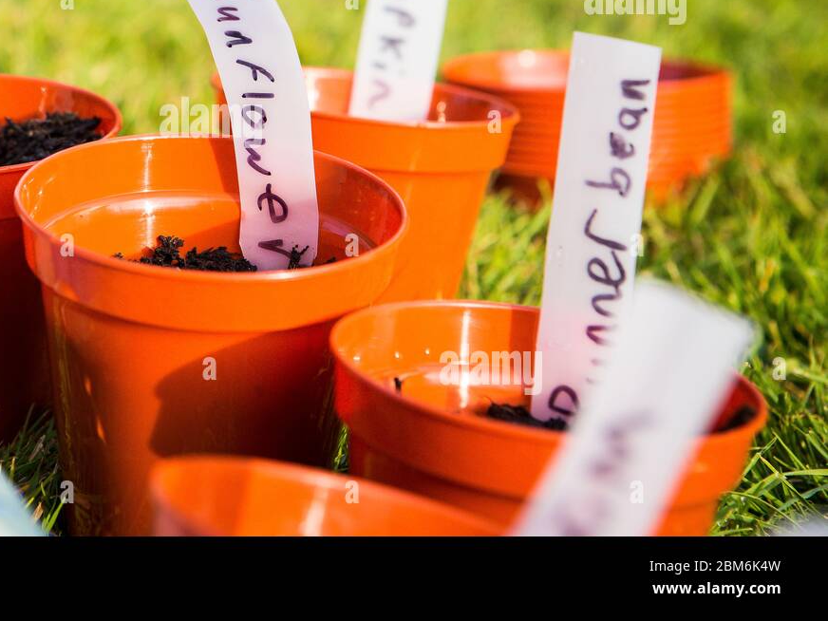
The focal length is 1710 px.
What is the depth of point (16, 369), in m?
0.47
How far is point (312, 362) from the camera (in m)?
0.40
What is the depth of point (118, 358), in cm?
39.2
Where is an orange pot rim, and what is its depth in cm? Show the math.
Position in the image: (475, 419)
Opposite edges: (330, 348), (757, 430)
Span in the image = √((757 − 330)² + (430 − 348)²) = 435 px
Real span ≈ 9.0 cm
Depth = focal length × real span / span in the image = 1710 × 9.0 / 435 = 35.4 cm
